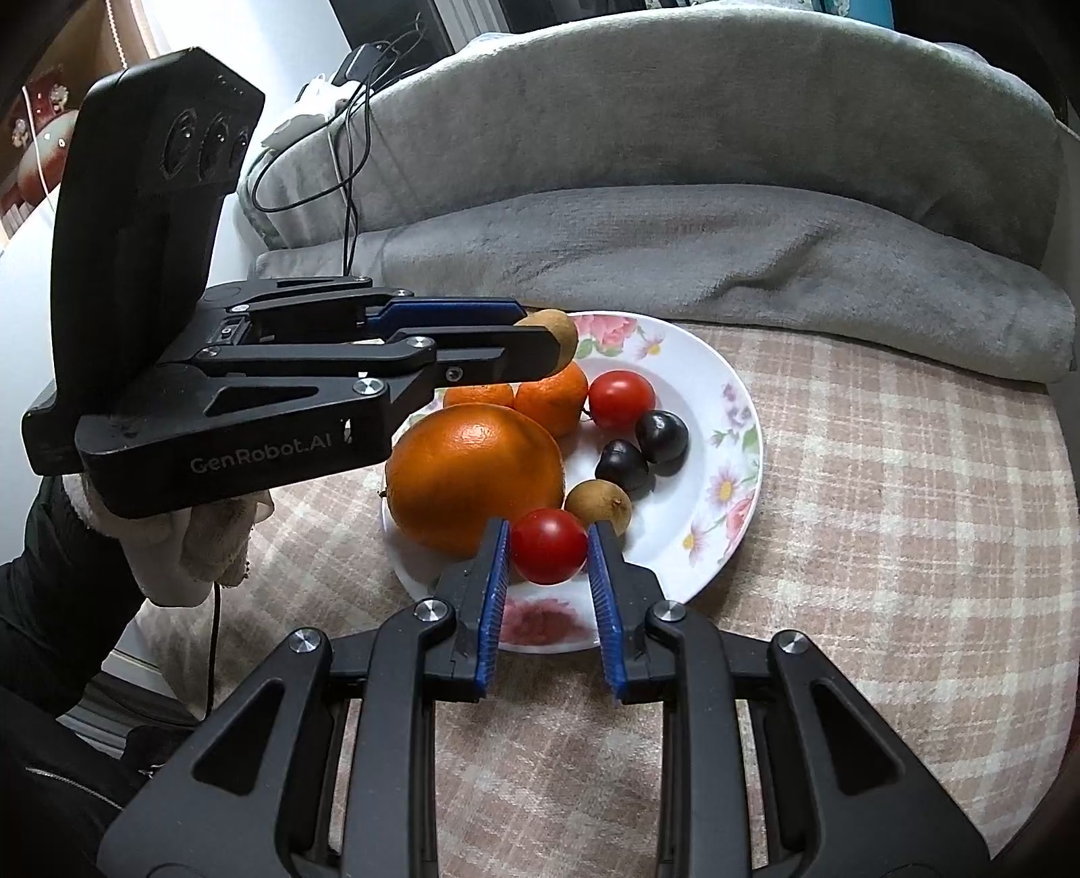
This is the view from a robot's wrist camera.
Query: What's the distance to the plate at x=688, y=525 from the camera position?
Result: 0.155 metres
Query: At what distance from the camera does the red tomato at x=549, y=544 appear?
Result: 0.120 metres
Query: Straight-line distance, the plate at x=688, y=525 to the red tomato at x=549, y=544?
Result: 0.066 metres
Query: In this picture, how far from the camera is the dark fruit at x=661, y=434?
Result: 0.177 metres
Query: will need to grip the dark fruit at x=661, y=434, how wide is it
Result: 0.024 metres
